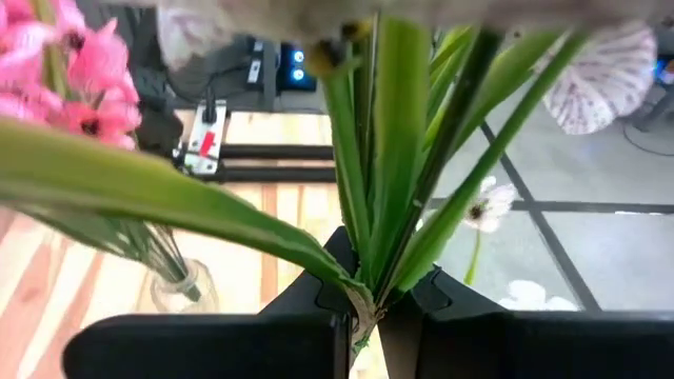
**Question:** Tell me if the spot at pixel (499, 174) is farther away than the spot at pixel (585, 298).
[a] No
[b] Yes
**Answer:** [b] Yes

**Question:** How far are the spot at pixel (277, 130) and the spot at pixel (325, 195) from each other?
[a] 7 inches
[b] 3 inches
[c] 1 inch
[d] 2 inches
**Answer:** [a] 7 inches

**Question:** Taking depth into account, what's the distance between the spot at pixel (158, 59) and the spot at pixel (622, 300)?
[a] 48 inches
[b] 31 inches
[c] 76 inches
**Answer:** [c] 76 inches

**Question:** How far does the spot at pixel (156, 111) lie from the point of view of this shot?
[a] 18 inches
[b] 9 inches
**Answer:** [a] 18 inches

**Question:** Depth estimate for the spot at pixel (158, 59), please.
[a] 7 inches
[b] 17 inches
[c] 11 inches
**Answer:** [b] 17 inches

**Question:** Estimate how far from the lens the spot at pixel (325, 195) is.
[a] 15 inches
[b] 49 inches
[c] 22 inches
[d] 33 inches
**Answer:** [c] 22 inches

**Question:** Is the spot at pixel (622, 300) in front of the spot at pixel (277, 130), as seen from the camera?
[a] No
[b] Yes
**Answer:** [a] No

